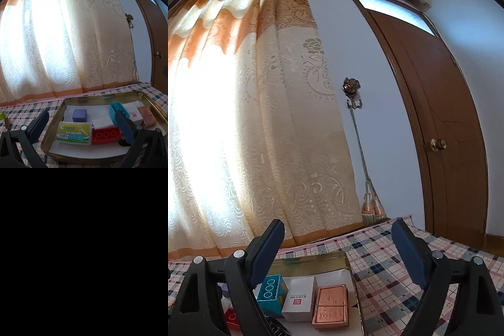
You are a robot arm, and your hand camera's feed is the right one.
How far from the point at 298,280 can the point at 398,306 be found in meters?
0.156

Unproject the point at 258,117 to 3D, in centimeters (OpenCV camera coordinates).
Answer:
(-20.0, -13.4, 36.5)

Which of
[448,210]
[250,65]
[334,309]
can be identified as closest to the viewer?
[334,309]

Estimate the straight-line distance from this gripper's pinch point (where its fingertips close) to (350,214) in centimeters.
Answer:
33.2

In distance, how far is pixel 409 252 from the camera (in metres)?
0.075

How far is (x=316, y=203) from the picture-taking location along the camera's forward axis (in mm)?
410

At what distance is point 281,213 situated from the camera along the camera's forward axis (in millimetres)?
386

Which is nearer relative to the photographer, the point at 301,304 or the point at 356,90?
the point at 301,304

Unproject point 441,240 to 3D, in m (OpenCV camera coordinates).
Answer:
(0.226, 0.150, 0.256)

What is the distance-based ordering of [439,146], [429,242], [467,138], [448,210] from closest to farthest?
1. [429,242]
2. [439,146]
3. [448,210]
4. [467,138]

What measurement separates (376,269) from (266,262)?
0.241m

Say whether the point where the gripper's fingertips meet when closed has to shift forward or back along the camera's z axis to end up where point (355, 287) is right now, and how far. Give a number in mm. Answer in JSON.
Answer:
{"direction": "forward", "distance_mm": 51}

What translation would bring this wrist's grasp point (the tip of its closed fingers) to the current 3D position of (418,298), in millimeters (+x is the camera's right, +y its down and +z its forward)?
(111, 131, 13)

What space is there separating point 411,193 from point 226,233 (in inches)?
25.96

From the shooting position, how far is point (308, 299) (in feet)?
0.507

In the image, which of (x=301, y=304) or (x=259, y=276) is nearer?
(x=259, y=276)

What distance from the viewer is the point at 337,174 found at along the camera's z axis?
1.399 feet

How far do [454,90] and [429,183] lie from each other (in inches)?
28.59

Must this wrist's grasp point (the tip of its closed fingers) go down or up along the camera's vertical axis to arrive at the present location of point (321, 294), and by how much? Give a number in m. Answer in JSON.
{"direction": "down", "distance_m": 0.131}

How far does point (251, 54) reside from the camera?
33.9 cm

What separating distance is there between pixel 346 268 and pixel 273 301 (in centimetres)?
14.5

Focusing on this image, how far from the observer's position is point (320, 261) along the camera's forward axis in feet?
0.807

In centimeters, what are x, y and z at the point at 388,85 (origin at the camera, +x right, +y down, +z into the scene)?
(21.6, -34.9, 58.2)

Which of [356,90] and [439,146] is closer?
[356,90]

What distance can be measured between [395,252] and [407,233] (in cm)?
24.5

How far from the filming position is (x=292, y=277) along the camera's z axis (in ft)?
0.794

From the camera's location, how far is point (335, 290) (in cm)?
17.5
